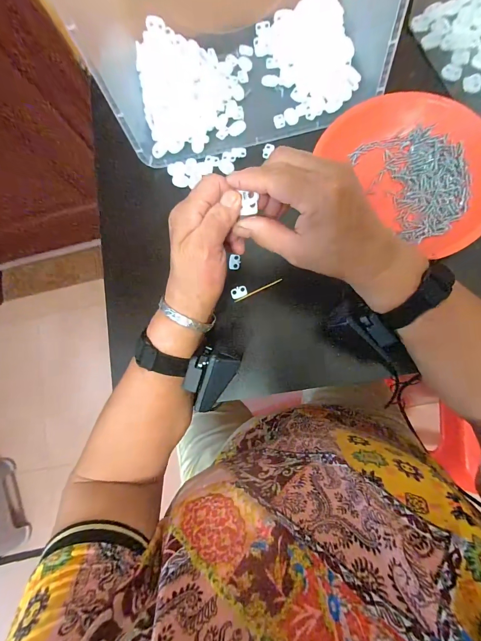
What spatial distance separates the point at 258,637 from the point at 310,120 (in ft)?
1.545

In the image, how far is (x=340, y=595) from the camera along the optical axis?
163 mm

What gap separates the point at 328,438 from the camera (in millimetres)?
300

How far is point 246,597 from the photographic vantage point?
18.2 centimetres

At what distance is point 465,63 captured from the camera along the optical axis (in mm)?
341

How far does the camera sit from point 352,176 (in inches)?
8.38

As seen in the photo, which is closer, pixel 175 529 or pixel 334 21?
pixel 175 529

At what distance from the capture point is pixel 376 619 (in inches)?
6.13

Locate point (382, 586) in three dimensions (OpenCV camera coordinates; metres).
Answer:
(0.083, 0.155, 0.169)

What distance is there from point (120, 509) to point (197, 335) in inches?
7.85

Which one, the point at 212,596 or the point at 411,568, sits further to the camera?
the point at 212,596

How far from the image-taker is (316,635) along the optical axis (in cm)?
16.1

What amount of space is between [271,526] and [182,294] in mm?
189

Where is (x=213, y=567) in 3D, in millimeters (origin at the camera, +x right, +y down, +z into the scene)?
(-19, 171, 200)

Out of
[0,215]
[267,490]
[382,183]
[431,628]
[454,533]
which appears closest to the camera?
[431,628]

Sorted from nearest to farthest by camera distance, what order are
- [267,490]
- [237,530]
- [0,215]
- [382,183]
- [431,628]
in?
[431,628], [237,530], [267,490], [382,183], [0,215]

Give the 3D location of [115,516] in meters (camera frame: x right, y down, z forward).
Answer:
(-0.125, 0.196, 0.290)

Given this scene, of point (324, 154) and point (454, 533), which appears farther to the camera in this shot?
point (324, 154)

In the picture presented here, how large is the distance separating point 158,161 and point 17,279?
118.3 centimetres

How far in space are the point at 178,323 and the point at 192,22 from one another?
0.439 metres

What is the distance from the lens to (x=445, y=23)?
34.9cm

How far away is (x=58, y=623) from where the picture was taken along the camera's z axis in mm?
179

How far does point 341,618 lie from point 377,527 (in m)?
0.054
